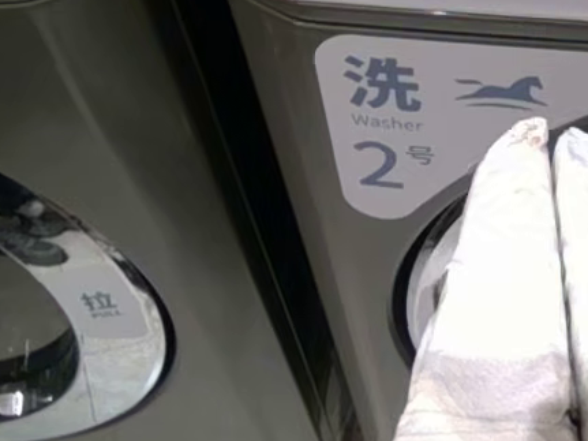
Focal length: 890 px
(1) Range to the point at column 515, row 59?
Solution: That's 40.5 centimeters.
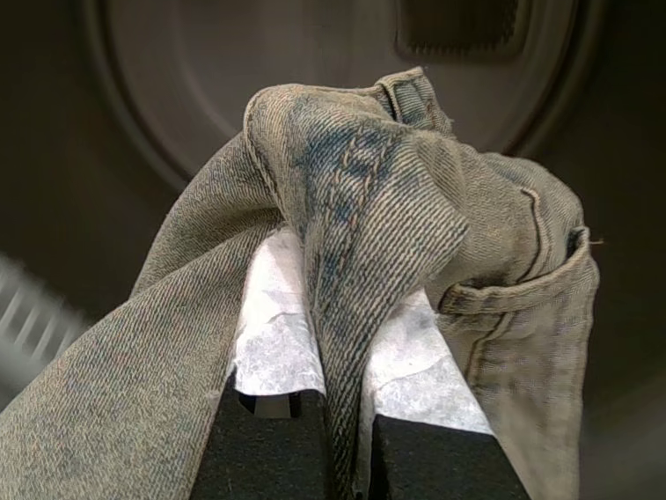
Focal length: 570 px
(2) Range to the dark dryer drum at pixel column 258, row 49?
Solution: That's 77.2 centimeters.
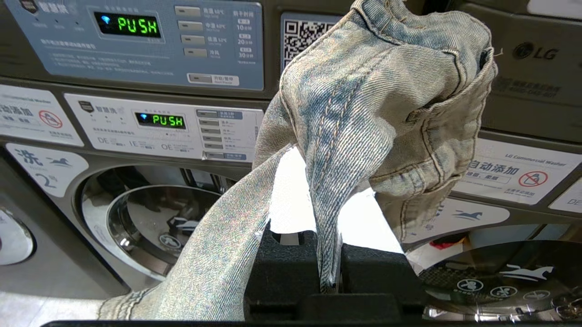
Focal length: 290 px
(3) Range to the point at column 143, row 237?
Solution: That's 72.1 centimeters.
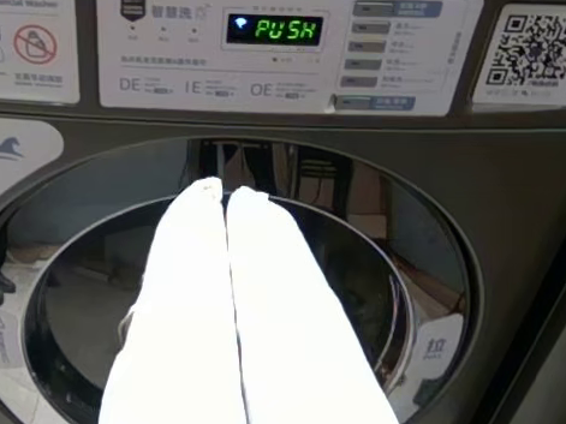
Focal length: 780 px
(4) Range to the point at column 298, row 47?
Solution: That's 61.1 centimeters.
